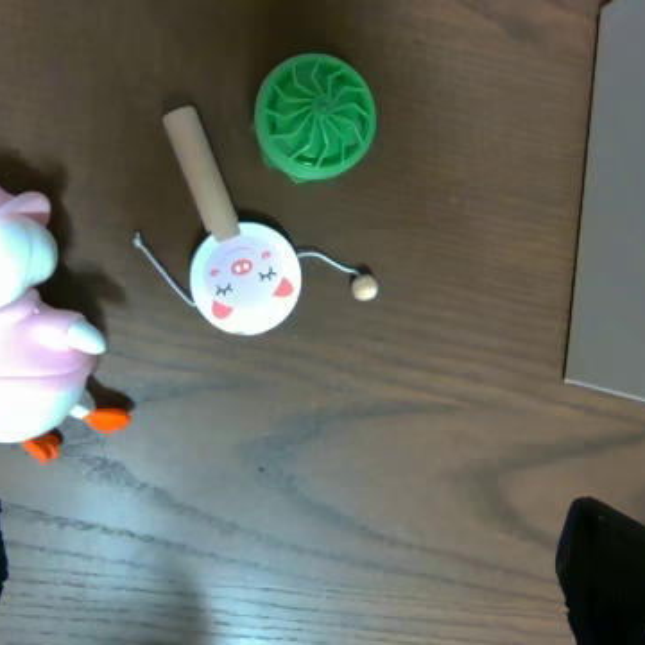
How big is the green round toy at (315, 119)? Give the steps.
Real span ~ 5.1 cm
Opposite edges: (315, 54), (315, 180)
Apparent span = 180 - 54 = 126 px
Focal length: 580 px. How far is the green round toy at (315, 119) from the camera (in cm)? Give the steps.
Distance = focal length * real span / apparent span = 580 * 5.1 / 126 = 23.5 cm
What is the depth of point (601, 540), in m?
0.083
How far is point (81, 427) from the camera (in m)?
0.263
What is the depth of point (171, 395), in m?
0.267
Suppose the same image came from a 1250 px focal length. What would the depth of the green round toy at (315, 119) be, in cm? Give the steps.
Distance = focal length * real span / apparent span = 1250 * 5.1 / 126 = 50.6 cm
